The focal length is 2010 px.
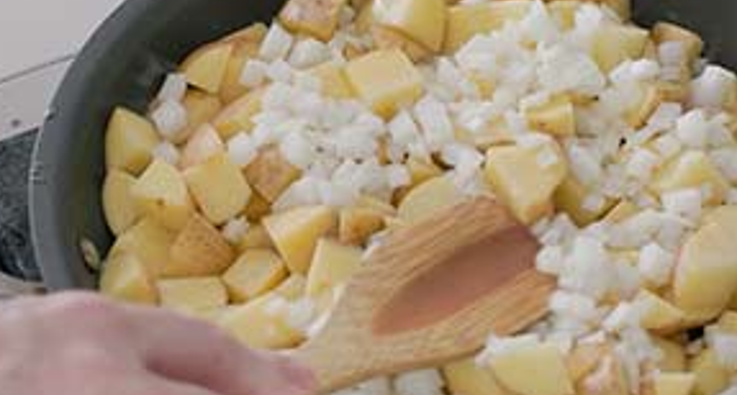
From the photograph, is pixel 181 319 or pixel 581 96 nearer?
pixel 181 319

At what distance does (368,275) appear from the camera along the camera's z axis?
0.90 m

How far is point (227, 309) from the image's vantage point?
0.94m

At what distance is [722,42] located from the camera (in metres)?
1.04

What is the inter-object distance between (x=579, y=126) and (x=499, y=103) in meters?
0.04

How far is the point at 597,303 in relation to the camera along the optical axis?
918 mm

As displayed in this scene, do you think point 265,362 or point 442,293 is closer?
point 265,362

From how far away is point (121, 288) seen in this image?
938mm

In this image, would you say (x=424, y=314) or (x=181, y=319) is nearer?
(x=181, y=319)

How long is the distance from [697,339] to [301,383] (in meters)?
0.24

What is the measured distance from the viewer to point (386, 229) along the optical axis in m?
0.95

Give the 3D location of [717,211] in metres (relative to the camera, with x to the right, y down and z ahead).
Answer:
(0.17, 0.01, 0.95)

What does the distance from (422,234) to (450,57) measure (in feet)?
0.50

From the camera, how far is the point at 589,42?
3.33 ft

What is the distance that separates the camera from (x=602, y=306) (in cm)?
92

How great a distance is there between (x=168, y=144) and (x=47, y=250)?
123 mm

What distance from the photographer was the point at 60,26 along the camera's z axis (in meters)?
1.17

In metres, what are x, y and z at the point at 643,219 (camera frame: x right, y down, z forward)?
(0.13, 0.01, 0.95)

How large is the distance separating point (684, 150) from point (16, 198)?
0.35 meters

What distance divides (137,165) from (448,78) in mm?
163

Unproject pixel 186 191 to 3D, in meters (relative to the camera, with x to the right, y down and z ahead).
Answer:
(-0.09, 0.00, 0.97)
